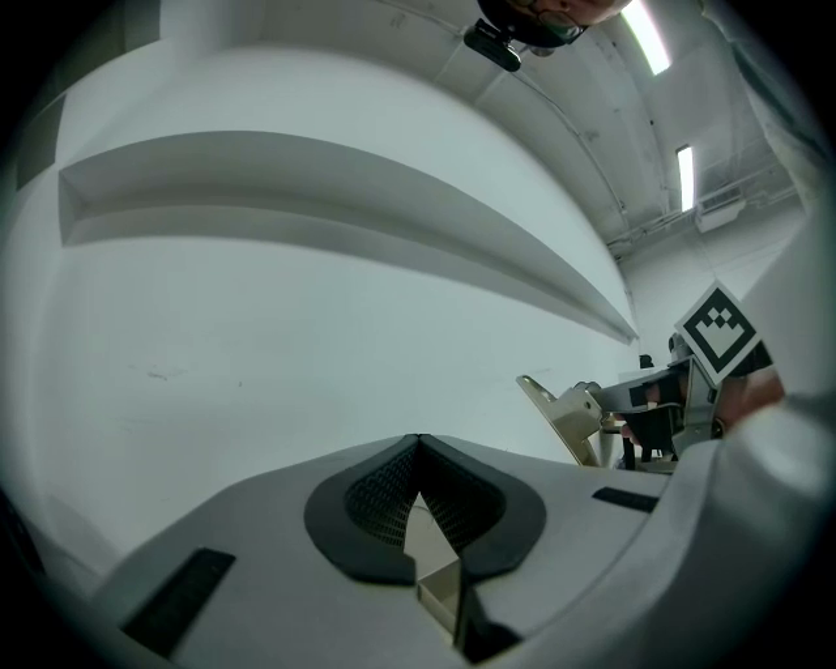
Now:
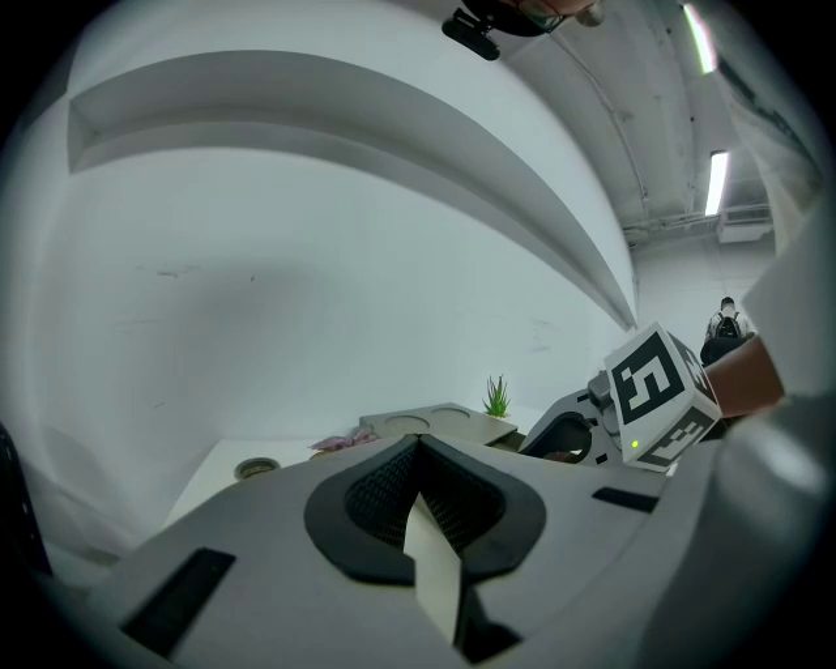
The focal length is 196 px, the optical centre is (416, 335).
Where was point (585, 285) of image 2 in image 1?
[581, 315]
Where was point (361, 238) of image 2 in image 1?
[345, 329]
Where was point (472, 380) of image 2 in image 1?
hidden
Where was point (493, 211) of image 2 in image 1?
[479, 268]
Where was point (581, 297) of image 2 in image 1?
[579, 329]
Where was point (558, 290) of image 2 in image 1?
[555, 331]
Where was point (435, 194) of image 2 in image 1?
[418, 264]
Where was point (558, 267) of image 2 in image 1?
[551, 307]
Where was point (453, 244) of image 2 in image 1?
[442, 316]
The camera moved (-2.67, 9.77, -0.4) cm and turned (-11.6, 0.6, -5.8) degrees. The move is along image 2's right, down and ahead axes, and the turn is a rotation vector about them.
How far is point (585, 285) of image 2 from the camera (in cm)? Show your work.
Match in image 1: (581, 315)
Lens distortion: too large to triangulate
Depth by eye ~ 106.3 cm
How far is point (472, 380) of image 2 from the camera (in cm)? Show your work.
Match in image 1: hidden, so can't triangulate
Depth by eye ~ 52.4 cm
